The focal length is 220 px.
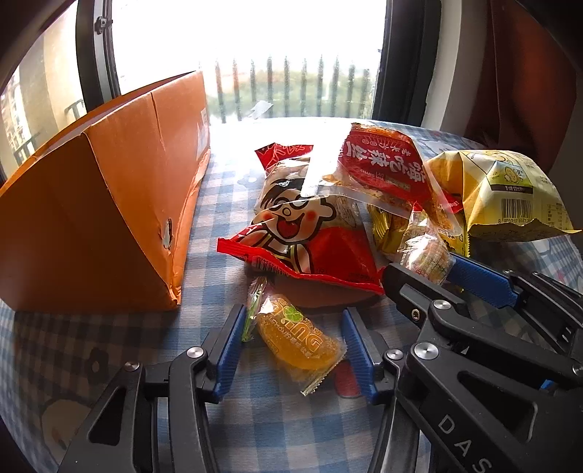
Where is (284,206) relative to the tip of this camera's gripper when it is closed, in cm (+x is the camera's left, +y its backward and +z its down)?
(0.5, 0.0, -6.2)

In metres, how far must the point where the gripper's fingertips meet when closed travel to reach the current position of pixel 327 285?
0.026

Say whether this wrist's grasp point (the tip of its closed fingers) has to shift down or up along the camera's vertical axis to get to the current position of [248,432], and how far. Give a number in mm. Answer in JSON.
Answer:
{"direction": "down", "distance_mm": 50}

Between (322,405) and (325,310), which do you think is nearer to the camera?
(322,405)

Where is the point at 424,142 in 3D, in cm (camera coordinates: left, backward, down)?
(-22.4, -30.5, -19.1)

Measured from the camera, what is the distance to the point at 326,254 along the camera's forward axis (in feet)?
0.401

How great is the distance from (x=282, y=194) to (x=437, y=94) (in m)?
0.544

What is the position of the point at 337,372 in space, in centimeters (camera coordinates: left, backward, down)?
(-2.2, -10.1, 6.0)

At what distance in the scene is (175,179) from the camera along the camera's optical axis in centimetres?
12.2

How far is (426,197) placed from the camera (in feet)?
0.436

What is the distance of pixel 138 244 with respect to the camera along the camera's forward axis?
75mm

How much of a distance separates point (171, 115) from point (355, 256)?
0.456 ft

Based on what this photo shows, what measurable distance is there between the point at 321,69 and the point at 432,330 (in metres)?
0.591

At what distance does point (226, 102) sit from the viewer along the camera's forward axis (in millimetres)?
449

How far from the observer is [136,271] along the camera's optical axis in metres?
0.085

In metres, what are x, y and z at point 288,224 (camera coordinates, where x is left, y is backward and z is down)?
(0.003, -0.129, -0.017)

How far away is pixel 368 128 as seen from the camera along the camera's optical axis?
0.494 ft

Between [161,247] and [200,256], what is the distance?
0.151 feet

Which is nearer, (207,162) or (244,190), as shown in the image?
(244,190)

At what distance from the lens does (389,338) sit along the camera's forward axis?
11.2cm

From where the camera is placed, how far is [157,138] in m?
0.088

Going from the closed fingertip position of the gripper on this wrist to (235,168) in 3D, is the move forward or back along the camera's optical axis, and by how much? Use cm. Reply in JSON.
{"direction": "forward", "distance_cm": 9.0}

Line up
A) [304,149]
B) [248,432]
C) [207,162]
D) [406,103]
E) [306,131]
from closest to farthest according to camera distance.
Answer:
[248,432] < [304,149] < [207,162] < [306,131] < [406,103]

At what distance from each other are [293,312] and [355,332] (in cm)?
3.1

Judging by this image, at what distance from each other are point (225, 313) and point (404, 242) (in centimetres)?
10.8

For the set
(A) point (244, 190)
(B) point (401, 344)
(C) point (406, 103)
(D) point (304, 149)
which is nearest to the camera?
(B) point (401, 344)

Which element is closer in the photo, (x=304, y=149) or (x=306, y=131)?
(x=304, y=149)
